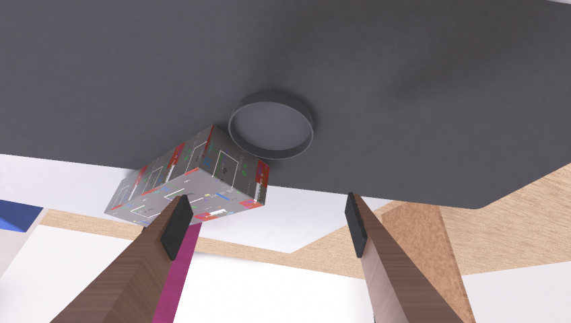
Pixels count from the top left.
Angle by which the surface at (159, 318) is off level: 90 degrees
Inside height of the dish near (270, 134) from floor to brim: 0.9 centimeters
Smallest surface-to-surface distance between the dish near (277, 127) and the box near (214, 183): 0.9 centimeters
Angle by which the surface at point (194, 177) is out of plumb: 90 degrees
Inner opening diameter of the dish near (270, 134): 6.4 centimeters
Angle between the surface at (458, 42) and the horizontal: 0 degrees
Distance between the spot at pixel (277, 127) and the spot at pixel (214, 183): 6.8 centimeters
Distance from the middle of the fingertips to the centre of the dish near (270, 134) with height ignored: 2.4 centimeters
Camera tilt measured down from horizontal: 35 degrees
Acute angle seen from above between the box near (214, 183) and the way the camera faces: 49 degrees
